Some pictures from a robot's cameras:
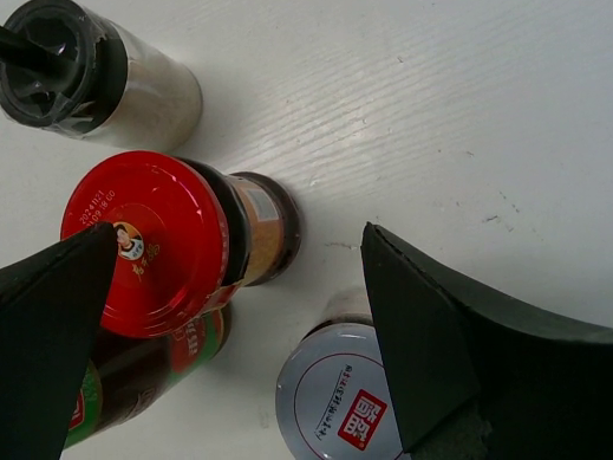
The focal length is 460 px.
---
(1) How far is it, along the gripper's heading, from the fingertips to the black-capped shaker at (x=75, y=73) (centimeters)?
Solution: 8.4 centimeters
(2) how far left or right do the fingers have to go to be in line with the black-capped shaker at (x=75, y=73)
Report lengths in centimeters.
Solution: left: 7.5 centimeters
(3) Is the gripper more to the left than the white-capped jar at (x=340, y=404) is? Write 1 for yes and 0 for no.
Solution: 1
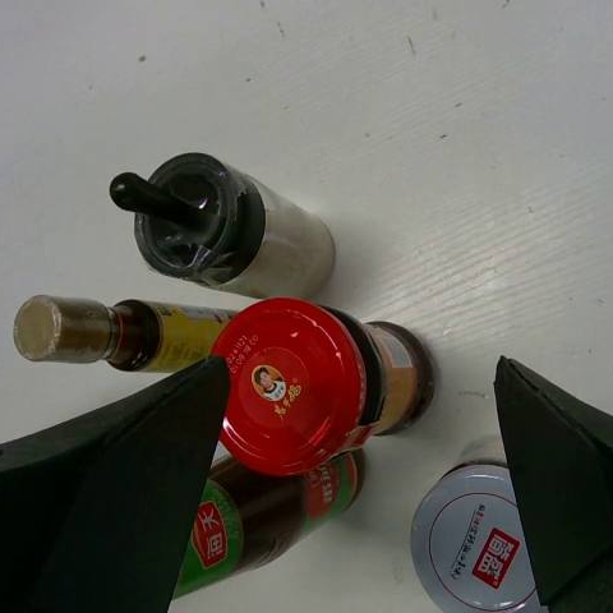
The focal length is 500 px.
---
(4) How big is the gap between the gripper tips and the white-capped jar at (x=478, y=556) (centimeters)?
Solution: 9.9 centimeters
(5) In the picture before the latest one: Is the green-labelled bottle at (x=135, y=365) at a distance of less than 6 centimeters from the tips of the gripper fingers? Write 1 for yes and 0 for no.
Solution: 0
